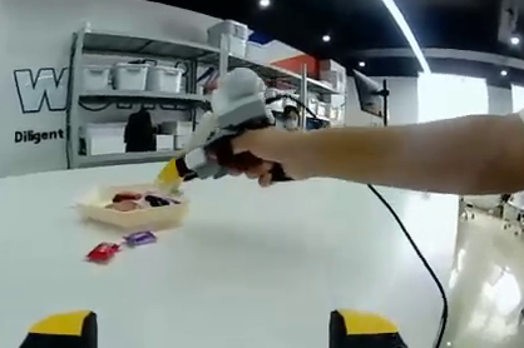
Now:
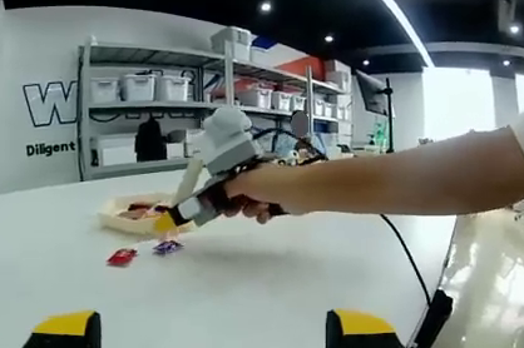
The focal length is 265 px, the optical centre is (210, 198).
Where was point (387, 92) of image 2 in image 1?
[384, 93]
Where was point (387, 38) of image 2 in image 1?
[385, 41]
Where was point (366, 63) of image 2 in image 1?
[362, 64]
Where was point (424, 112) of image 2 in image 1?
[417, 116]
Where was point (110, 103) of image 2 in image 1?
[102, 91]
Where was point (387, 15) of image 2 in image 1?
[387, 18]
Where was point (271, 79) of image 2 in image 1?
[265, 75]
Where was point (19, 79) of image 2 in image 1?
[10, 64]
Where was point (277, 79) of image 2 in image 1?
[271, 75]
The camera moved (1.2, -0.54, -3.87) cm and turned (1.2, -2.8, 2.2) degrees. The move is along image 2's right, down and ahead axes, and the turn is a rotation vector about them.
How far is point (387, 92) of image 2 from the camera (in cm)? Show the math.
Match in image 1: (384, 93)
Lens distortion: too large to triangulate
Depth by eye ~ 176.5 cm
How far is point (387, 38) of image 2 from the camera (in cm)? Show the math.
Match in image 1: (385, 41)
Lens distortion: too large to triangulate
Depth by eye ~ 340.0 cm
